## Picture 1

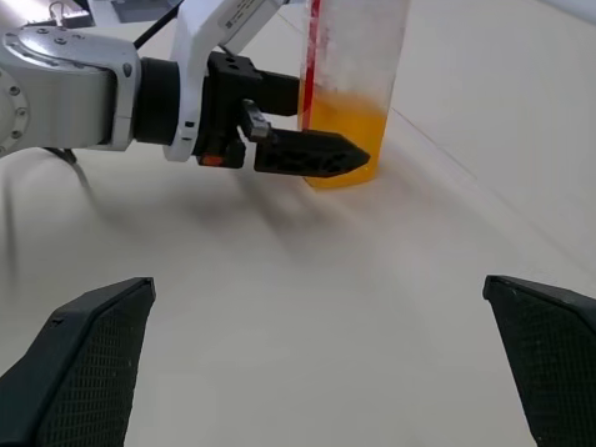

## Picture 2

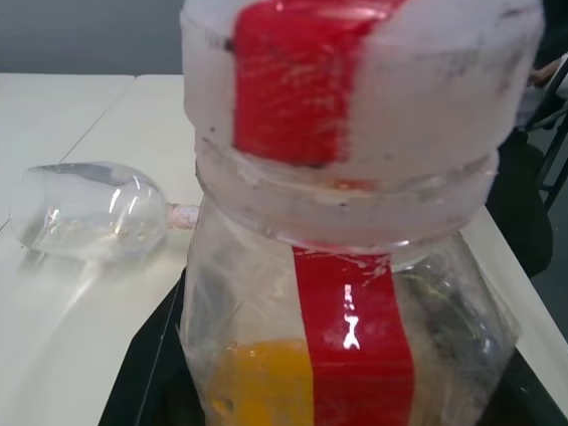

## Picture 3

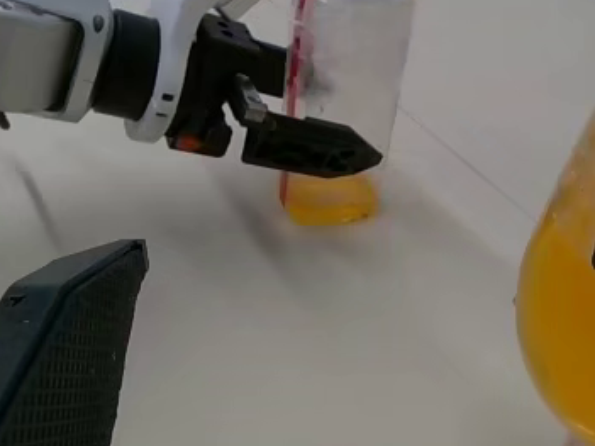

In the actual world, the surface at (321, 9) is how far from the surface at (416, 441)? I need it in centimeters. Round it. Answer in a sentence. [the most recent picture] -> The straight-line distance between the surface at (321, 9) and the surface at (416, 441) is 19 cm.
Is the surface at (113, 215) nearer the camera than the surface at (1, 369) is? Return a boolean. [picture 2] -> False
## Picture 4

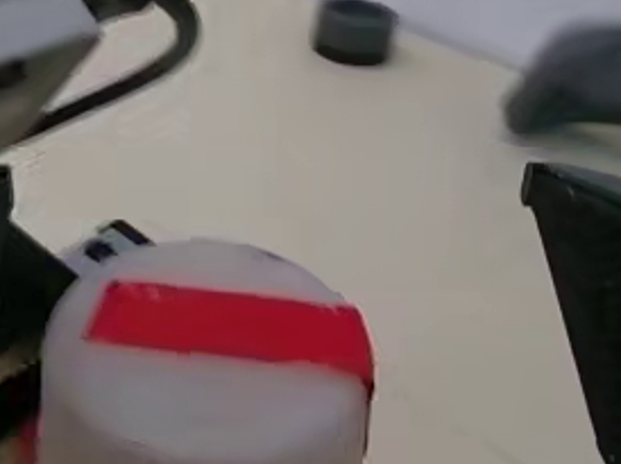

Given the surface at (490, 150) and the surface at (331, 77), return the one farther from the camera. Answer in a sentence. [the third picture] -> Seen from the camera, of the surface at (490, 150) and the surface at (331, 77) the further one is the surface at (490, 150).
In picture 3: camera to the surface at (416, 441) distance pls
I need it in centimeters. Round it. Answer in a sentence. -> Along the camera's viewing axis, the surface at (416, 441) is 27 cm out.
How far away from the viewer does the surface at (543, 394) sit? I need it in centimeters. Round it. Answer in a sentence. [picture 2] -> Looking through the camera, the surface at (543, 394) is about 6 cm away.
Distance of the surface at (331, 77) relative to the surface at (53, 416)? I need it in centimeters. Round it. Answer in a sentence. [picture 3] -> Going straight from the surface at (53, 416) to the surface at (331, 77) covers 28 cm.
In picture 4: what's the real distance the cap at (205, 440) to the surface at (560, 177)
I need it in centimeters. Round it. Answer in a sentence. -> The actual distance between the cap at (205, 440) and the surface at (560, 177) is close to 5 cm.
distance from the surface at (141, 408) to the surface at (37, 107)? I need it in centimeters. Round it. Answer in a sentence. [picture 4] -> The estimated distance from the surface at (37, 107) to the surface at (141, 408) is 6 cm.
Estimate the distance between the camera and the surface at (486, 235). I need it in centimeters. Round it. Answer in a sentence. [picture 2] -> The range from the camera to the surface at (486, 235) is 32 cm.
